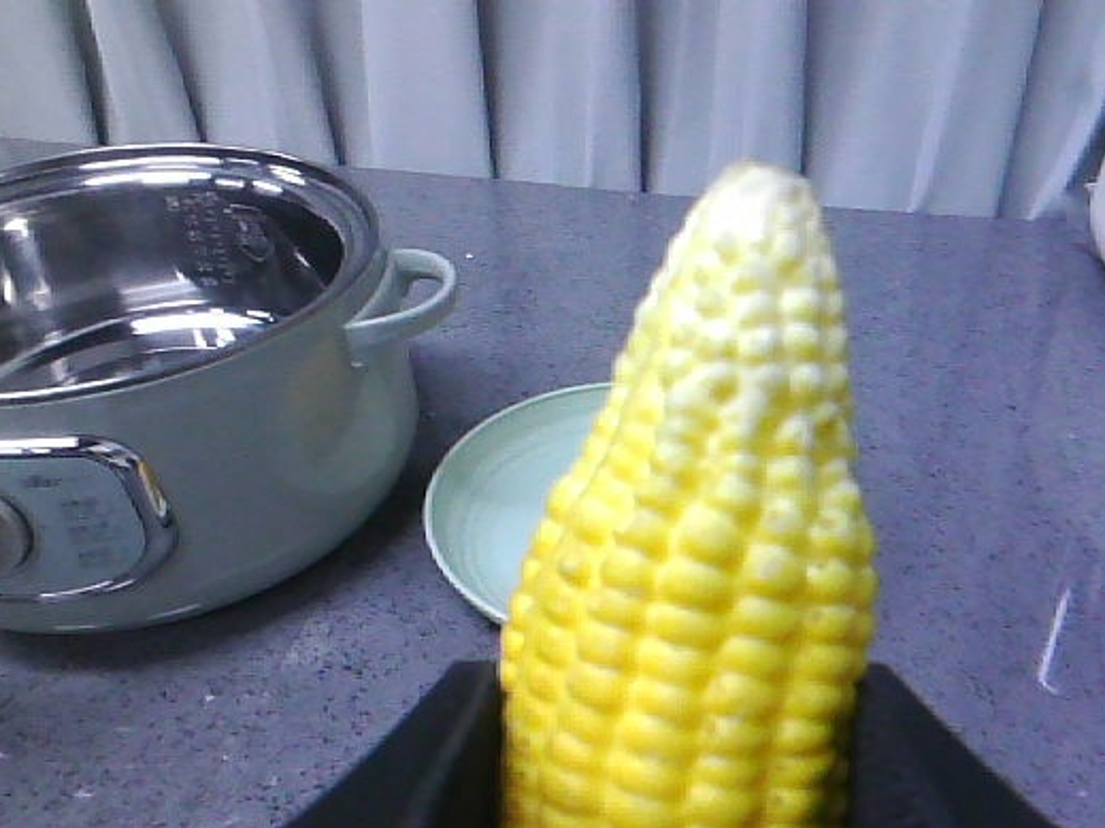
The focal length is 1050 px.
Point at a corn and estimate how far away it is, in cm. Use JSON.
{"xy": [690, 626], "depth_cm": 10.0}
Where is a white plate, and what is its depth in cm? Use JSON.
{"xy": [492, 484], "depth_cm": 53.8}
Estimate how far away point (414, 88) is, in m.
0.823
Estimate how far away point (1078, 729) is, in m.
0.429
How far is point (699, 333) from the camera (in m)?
0.102
